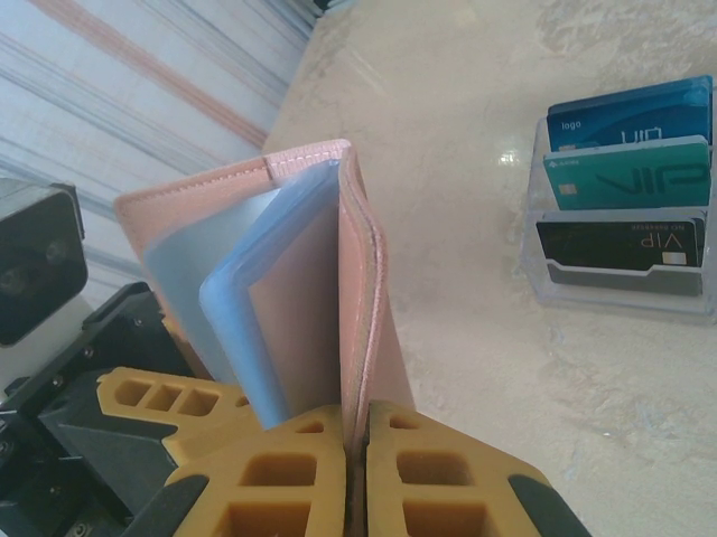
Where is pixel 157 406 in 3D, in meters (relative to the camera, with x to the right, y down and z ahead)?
(-0.065, 0.046, 0.143)

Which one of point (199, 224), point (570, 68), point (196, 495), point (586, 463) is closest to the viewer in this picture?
point (196, 495)

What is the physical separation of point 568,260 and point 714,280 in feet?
0.256

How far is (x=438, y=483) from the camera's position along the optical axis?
73 millimetres

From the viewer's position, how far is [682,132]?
0.247 m

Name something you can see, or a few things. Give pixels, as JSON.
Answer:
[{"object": "clear tiered plastic stand", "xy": [622, 289]}]

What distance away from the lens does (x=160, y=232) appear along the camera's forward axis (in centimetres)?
13.6

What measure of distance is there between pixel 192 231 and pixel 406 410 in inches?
3.41

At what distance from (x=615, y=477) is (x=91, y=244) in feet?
2.263

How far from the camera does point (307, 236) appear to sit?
10.3 cm

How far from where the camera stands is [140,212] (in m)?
0.137

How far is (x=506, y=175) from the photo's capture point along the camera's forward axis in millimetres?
387

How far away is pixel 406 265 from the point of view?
430 mm

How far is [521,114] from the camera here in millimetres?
399

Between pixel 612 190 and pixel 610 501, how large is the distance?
0.614 feet

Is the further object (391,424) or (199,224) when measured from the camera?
(199,224)

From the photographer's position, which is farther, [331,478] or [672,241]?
[672,241]

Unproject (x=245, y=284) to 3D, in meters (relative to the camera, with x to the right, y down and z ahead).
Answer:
(-0.022, 0.004, 0.089)
